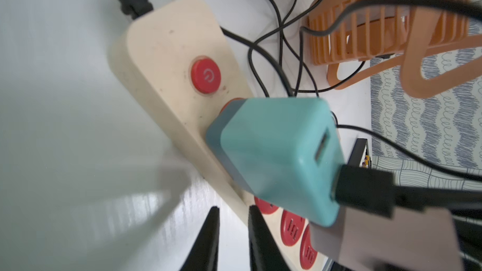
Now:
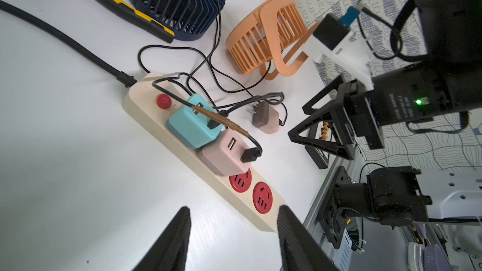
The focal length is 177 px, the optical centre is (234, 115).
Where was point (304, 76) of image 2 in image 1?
[360, 91]
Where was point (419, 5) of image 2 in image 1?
moved
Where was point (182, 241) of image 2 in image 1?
on the gripper
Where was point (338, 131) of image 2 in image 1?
moved
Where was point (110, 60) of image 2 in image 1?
out of view
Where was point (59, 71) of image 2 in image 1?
out of view
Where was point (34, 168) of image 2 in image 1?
out of view
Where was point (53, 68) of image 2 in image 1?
out of view
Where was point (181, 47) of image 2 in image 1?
out of view
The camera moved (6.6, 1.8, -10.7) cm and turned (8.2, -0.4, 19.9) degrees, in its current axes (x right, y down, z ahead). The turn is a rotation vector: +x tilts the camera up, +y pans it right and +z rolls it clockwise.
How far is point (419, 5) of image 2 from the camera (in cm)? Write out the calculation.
Same point in image 1: it moved, so can't triangulate
Depth by eye ≈ 14.8 cm
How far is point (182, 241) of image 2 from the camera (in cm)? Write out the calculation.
Same point in image 1: it moves with the camera, so can't triangulate
Depth by eye ≈ 8.2 cm
